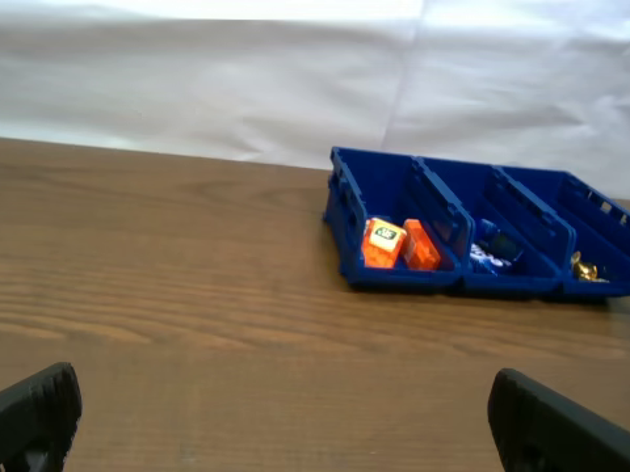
<question>The white backdrop at pixel <257, 79>: more than 20 cm from the lens or not?</question>
<answer>yes</answer>
<question>What's the depth of the gold candy at pixel <586, 268> in this frame in centimetres? No need to be exact.</question>
<answer>48 cm</answer>
<question>Which one is closer to the lens, the spot at pixel <601, 369> or the spot at pixel <322, 181>, in this image?</question>
<answer>the spot at pixel <601, 369></answer>
<question>38 cm: is the spot at pixel <269, 452> farther than that from the camera?</question>
<answer>no</answer>
